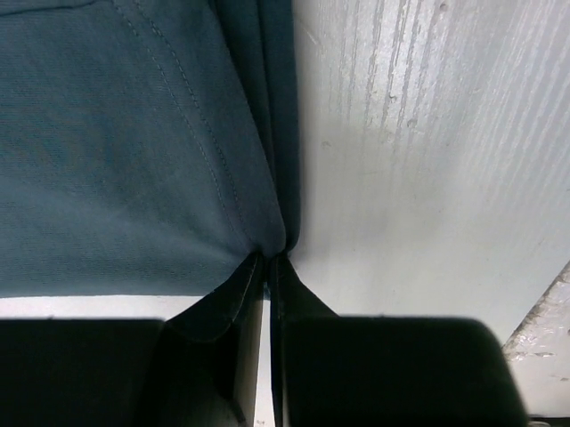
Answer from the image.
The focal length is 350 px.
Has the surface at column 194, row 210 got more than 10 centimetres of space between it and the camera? Yes
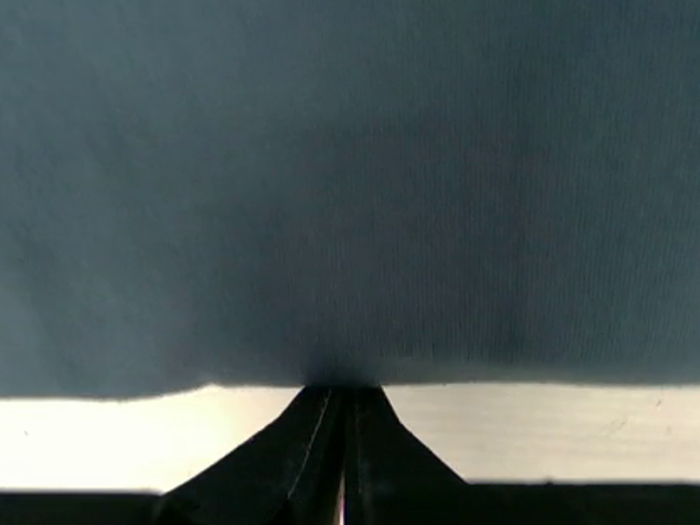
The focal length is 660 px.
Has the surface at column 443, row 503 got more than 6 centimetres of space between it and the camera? No
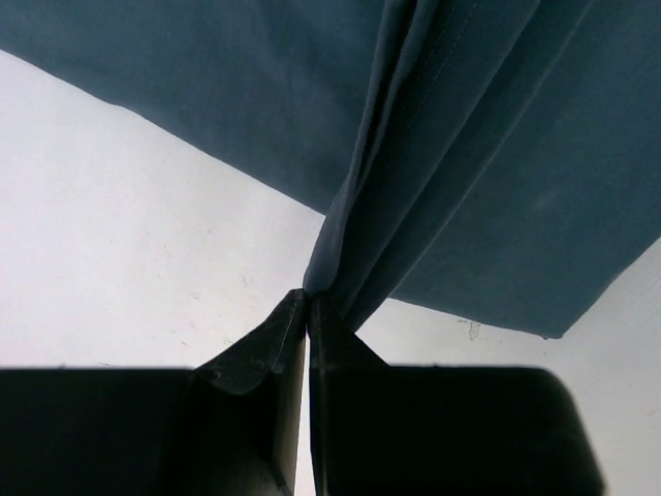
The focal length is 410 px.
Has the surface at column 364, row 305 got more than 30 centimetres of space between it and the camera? No
